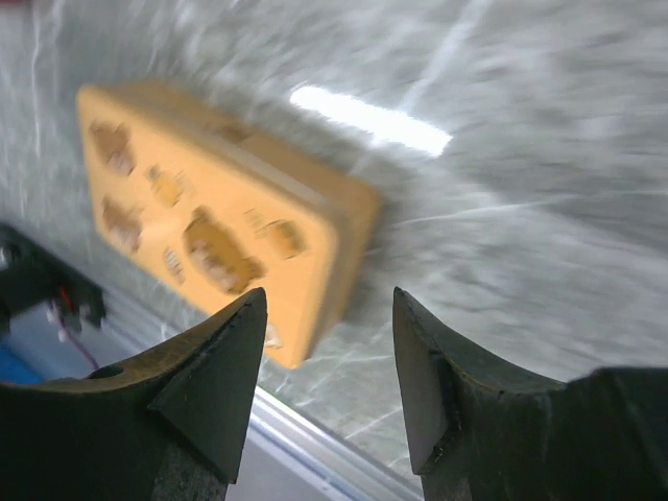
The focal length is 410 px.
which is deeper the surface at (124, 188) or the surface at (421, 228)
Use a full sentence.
For the surface at (124, 188) versus the surface at (421, 228), the deeper object is the surface at (124, 188).

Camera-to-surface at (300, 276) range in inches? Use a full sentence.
The z-distance from the camera to the surface at (300, 276) is 8.3 inches.

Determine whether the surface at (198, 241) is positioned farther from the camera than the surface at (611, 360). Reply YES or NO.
YES

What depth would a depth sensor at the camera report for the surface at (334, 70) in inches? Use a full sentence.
The scene depth at the surface at (334, 70) is 8.3 inches.

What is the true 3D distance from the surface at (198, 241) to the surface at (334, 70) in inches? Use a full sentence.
The straight-line distance between the surface at (198, 241) and the surface at (334, 70) is 4.9 inches.

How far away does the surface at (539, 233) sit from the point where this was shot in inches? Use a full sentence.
The distance from the camera to the surface at (539, 233) comes out to 7.6 inches.

